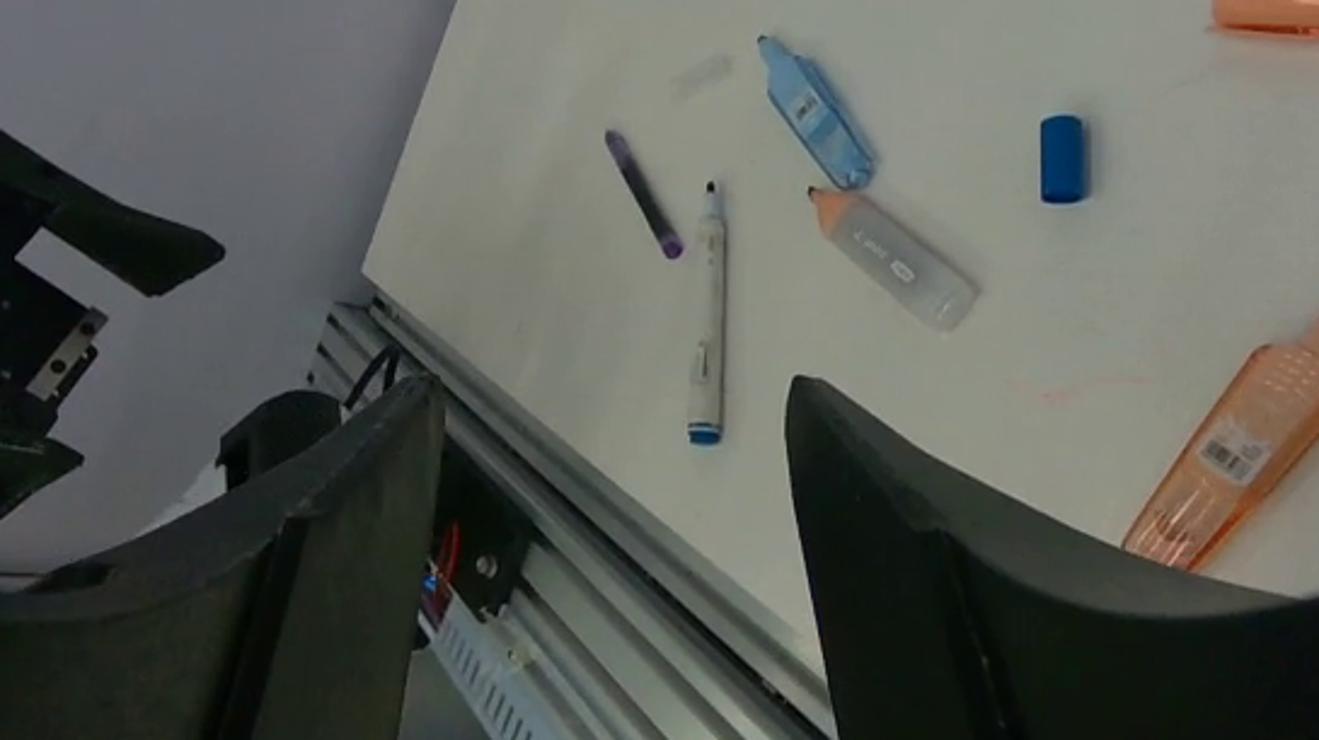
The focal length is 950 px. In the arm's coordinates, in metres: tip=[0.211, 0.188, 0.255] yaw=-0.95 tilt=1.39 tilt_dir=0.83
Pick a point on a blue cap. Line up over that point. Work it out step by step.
Blue cap: at (1063, 134)
Where the gripper would land: (1195, 535)
Gap right in the image ~ -0.009 m
Gap up in the image ~ 0.146 m
Image right, in the arm's axes = (cos(yaw), sin(yaw)) = (cos(-0.95), sin(-0.95)) = (0.582, -0.813)
Image up, in the arm's axes = (-sin(yaw), cos(yaw)) = (0.813, 0.582)
Move = gap right * image right + gap up * image up = -0.009 * (0.582, -0.813) + 0.146 * (0.813, 0.582) = (0.113, 0.092) m
New position = tip + move = (0.211, 0.188) + (0.113, 0.092) = (0.324, 0.280) m
Length of the move = sqrt(0.113**2 + 0.092**2) = 0.146 m
Lined up already (within 0.02 m)? 0.146 >= 0.02, so no
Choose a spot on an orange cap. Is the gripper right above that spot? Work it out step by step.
Orange cap: at (1296, 8)
Where the gripper would land: (1195, 535)
Gap right in the image ~ 0.071 m
Gap up in the image ~ 0.151 m
Image right, in the arm's axes = (cos(yaw), sin(yaw)) = (cos(-0.95), sin(-0.95)) = (0.582, -0.813)
Image up, in the arm's axes = (-sin(yaw), cos(yaw)) = (0.813, 0.582)
Move = gap right * image right + gap up * image up = 0.071 * (0.582, -0.813) + 0.151 * (0.813, 0.582) = (0.164, 0.030) m
New position = tip + move = (0.211, 0.188) + (0.164, 0.030) = (0.375, 0.218) m
Length of the move = sqrt(0.164**2 + 0.030**2) = 0.167 m
Lined up (within 0.02 m)? 0.167 >= 0.02, so no
